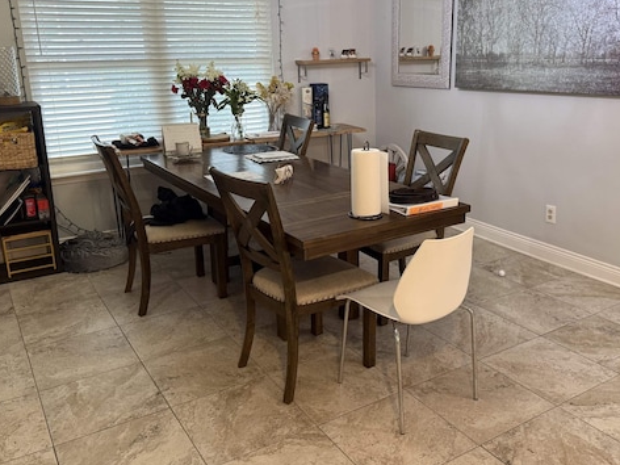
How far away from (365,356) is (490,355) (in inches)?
24.0

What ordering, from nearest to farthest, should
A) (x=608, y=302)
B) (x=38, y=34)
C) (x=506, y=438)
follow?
(x=506, y=438) → (x=608, y=302) → (x=38, y=34)

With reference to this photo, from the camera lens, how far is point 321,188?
9.63 ft

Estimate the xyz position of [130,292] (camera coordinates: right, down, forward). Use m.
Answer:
(-1.08, 0.36, 3.62)

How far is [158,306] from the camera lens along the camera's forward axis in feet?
11.2

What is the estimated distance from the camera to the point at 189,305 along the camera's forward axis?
342 centimetres

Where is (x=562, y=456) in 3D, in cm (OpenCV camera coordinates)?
(89, 79, 206)

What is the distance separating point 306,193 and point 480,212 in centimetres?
205

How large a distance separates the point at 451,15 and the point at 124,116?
8.28 ft

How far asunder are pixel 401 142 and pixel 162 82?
2.04 metres

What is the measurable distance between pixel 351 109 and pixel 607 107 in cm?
235

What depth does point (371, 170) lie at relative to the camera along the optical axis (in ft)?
7.59

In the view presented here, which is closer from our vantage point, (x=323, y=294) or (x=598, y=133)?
(x=323, y=294)

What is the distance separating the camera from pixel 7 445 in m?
2.28

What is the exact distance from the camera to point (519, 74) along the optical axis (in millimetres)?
3782

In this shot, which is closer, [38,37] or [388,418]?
[388,418]

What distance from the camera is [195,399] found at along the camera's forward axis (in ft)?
8.19

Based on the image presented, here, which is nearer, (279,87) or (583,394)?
(583,394)

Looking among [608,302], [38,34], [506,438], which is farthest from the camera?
[38,34]

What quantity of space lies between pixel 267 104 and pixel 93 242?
5.45 ft

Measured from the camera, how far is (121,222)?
13.8 feet

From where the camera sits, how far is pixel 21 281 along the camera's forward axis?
3.85 meters

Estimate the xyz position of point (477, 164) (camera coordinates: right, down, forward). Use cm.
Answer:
(126, -51, 435)
